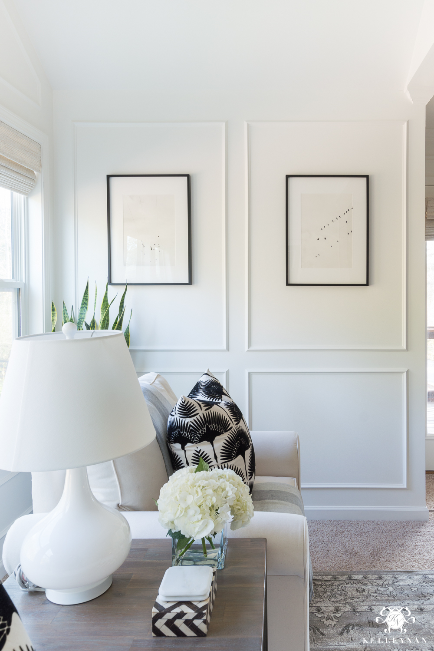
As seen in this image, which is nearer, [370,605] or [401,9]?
[370,605]

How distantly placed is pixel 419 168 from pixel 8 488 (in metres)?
2.92

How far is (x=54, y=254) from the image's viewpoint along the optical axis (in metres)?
2.64

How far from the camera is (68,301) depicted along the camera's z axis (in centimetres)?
266

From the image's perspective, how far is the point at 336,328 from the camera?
2627 millimetres

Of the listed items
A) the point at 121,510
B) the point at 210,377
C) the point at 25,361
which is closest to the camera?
the point at 25,361

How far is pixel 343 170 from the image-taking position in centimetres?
260

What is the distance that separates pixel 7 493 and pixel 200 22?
8.73ft

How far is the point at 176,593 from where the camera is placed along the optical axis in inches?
33.0

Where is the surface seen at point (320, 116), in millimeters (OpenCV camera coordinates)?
(613, -1244, 2564)

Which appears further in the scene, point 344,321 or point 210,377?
point 344,321

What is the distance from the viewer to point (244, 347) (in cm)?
264

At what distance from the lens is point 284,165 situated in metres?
2.59

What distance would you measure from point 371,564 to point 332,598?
1.21 feet

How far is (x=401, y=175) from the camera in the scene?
2590 mm

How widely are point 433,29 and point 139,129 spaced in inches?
65.2

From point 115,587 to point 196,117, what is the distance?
7.98 ft

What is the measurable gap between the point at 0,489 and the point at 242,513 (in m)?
1.65

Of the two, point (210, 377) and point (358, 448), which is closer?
point (210, 377)

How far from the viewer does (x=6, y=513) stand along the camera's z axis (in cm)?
219

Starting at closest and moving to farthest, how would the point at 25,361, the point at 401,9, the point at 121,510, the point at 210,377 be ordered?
the point at 25,361, the point at 121,510, the point at 210,377, the point at 401,9

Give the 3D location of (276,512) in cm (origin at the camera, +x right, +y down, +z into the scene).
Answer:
(19, 60, 139)

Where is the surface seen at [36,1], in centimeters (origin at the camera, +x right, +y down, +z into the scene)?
(-92, -165, 220)
